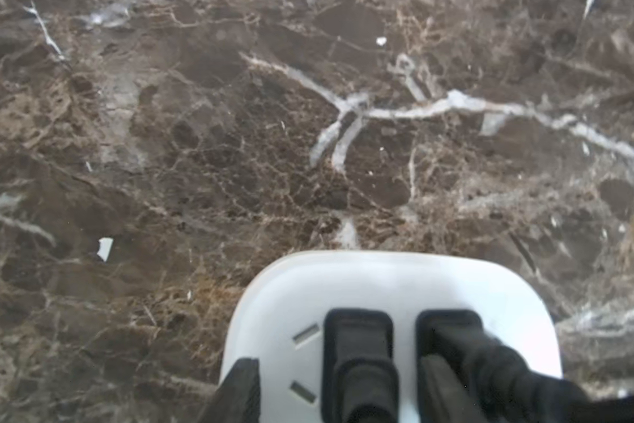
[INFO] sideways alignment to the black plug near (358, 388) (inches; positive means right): 0.2
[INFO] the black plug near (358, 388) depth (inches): 3.1
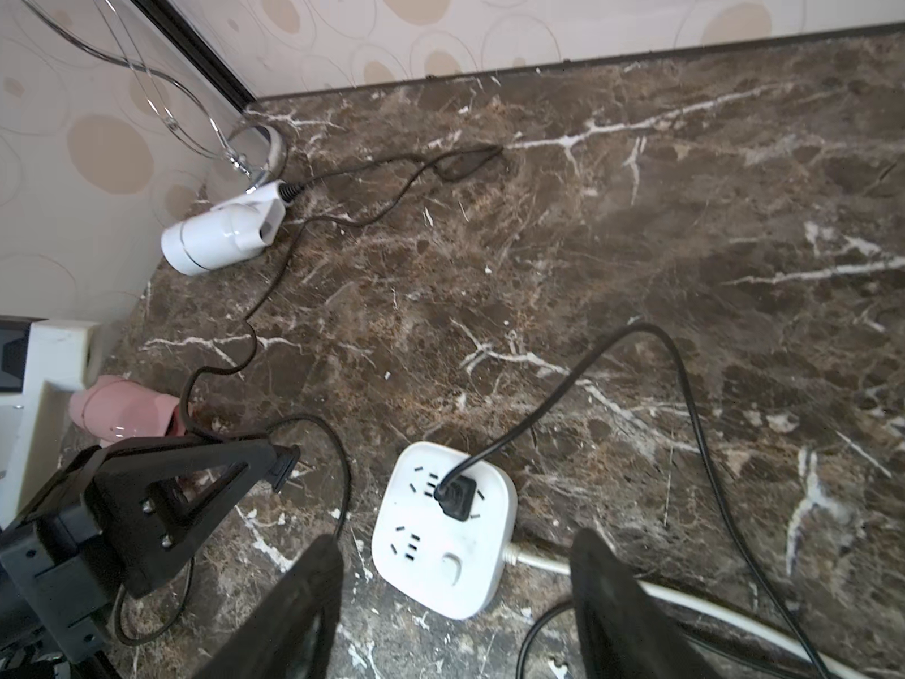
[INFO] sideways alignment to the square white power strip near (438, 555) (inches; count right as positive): -0.5
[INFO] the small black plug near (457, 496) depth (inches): 10.6
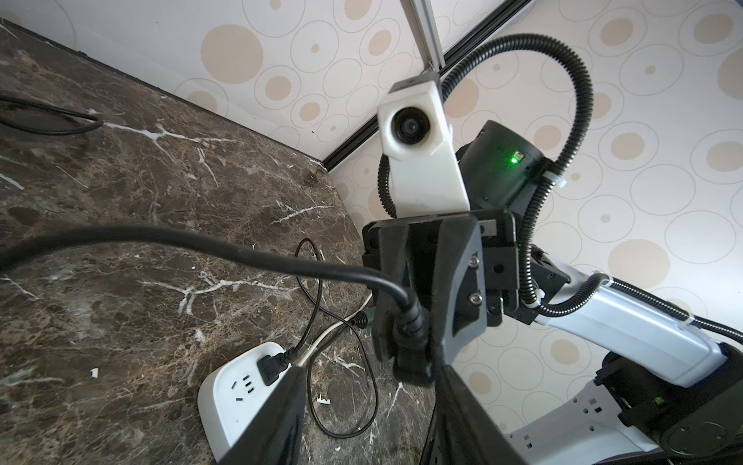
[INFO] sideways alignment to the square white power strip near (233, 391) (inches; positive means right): -5.1
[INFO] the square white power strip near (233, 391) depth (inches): 9.9
